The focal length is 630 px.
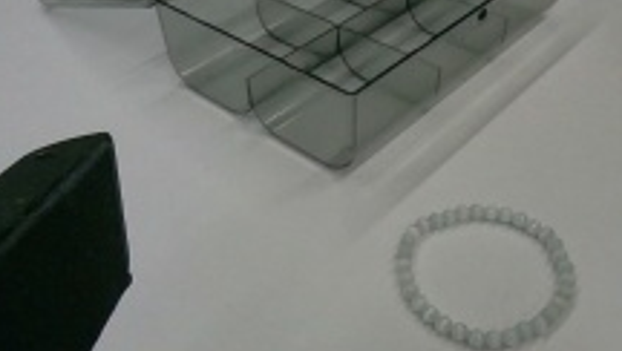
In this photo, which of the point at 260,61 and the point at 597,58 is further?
the point at 597,58

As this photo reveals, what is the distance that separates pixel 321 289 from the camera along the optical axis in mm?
226

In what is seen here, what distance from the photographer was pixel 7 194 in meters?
0.08

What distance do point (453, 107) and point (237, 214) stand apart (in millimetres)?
119

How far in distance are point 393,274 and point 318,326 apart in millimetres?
35

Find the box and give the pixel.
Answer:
[364, 10]

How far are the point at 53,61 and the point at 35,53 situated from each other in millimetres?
16

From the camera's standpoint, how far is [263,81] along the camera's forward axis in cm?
27.1

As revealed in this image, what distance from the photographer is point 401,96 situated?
267 mm

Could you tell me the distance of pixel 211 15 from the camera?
13.05 inches

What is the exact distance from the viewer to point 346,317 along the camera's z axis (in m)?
0.22

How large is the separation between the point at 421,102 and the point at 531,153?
0.05m

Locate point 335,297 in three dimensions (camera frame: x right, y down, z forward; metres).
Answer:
(0.009, 0.044, 0.222)

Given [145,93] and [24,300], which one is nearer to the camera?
[24,300]

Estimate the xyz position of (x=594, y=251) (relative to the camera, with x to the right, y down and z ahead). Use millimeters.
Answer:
(107, 29, 231)

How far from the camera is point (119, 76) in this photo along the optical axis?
0.34 metres

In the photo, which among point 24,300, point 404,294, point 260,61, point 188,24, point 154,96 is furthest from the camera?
point 154,96

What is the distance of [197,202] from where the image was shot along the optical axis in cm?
26.2
